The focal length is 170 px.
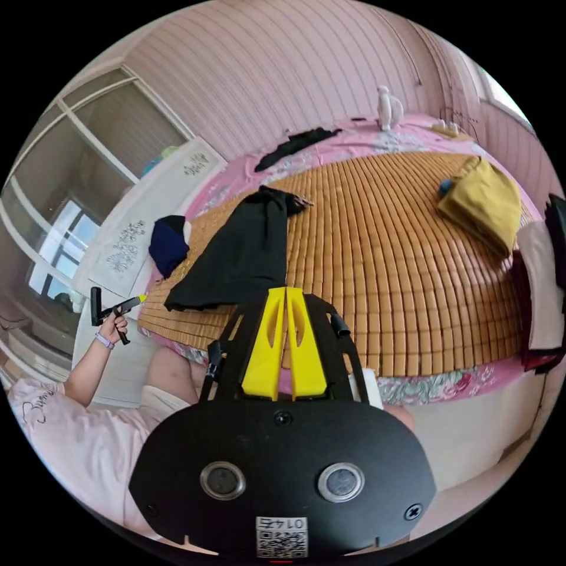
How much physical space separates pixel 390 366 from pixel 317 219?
441 millimetres

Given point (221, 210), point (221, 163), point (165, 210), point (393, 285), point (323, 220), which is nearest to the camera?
point (393, 285)

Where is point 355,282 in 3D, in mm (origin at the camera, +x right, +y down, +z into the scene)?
(156, -12, 341)

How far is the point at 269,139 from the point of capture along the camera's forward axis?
4.453ft

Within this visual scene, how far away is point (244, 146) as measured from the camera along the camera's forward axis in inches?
56.82

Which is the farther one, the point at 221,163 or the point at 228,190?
the point at 221,163

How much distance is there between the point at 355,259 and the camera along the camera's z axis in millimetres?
362

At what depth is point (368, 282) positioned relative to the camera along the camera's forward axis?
0.325 metres

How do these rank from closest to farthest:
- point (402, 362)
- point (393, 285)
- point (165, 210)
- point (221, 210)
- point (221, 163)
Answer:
point (402, 362) → point (393, 285) → point (221, 210) → point (165, 210) → point (221, 163)

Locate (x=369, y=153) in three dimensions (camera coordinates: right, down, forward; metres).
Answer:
(0.397, -0.623, 0.552)

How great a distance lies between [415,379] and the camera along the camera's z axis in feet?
0.683

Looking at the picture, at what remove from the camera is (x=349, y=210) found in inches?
17.52

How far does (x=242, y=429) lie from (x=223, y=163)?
2.289 m

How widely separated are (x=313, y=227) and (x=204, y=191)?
4.666 ft

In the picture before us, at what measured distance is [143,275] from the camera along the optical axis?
3.096 ft

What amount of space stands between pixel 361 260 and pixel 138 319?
1.274m

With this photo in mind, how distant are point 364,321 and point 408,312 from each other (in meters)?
0.091

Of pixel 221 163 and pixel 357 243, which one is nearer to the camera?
pixel 357 243

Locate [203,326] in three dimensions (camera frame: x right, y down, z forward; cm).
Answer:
(-25.9, 12.5, 49.1)

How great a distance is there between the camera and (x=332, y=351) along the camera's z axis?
7.2 centimetres

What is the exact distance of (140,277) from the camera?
0.924m

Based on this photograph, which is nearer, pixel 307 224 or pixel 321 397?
pixel 321 397

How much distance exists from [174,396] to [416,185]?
1.023 meters
